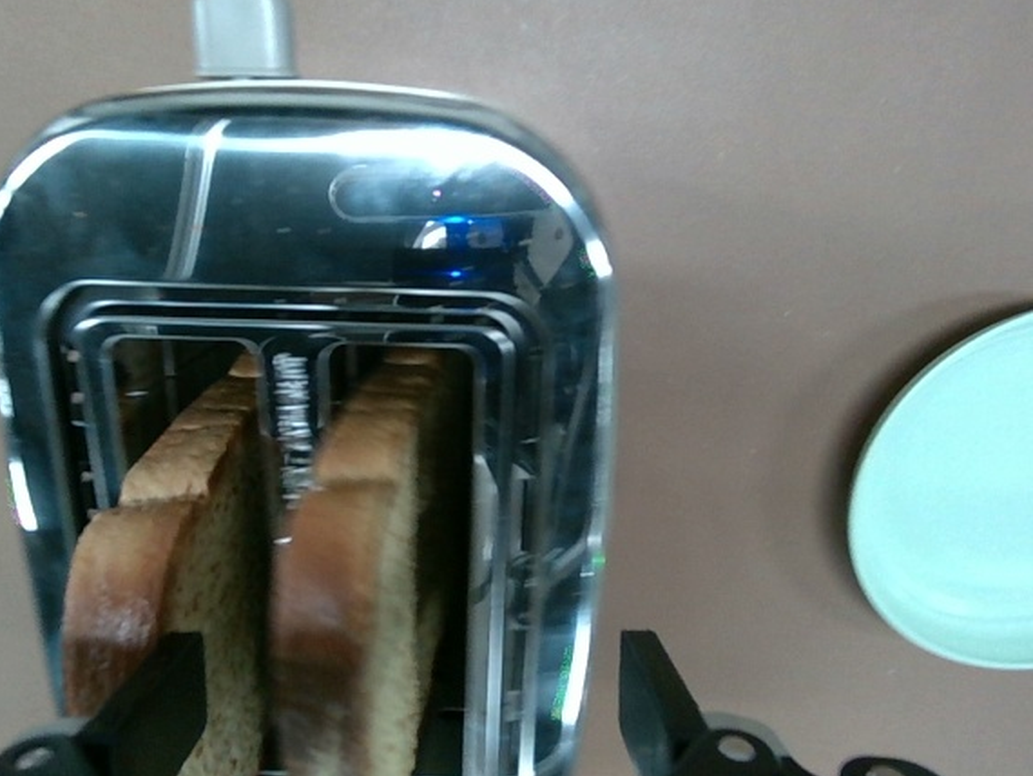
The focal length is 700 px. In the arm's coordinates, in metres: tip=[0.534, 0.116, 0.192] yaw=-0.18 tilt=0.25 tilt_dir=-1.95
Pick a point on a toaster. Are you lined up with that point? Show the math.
Toaster: pixel (305, 225)
Spot straight below the gripper: (414, 643)
Offset right in the picture ~ -0.021 m
Offset up in the picture ~ 0.095 m
Picture right, in the arm's axes = (cos(yaw), sin(yaw)) = (cos(-0.18), sin(-0.18)) = (0.984, -0.179)
Picture up, in the arm's axes = (-sin(yaw), cos(yaw)) = (0.179, 0.984)
Move = offset right * picture right + offset up * picture up = -0.021 * (0.984, -0.179) + 0.095 * (0.179, 0.984) = (-0.004, 0.097) m
Target = tip + move = (0.534, 0.116) + (-0.004, 0.097) = (0.530, 0.213) m
Distance to move = sqrt((-0.004)**2 + 0.097**2) = 0.097 m
Lined up (within 0.02 m)? 0.097 >= 0.02, so no
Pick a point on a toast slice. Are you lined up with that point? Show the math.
Toast slice: pixel (169, 561)
Spot straight below the gripper: (414, 643)
Offset right in the picture ~ -0.050 m
Offset up in the picture ~ 0.029 m
Picture right, in the arm's axes = (cos(yaw), sin(yaw)) = (cos(-0.18), sin(-0.18)) = (0.984, -0.179)
Picture up, in the arm's axes = (-sin(yaw), cos(yaw)) = (0.179, 0.984)
Move = offset right * picture right + offset up * picture up = -0.050 * (0.984, -0.179) + 0.029 * (0.179, 0.984) = (-0.044, 0.037) m
Target = tip + move = (0.534, 0.116) + (-0.044, 0.037) = (0.490, 0.153) m
Distance to move = sqrt((-0.044)**2 + 0.037**2) = 0.057 m
Lined up (within 0.02 m)? 0.057 >= 0.02, so no
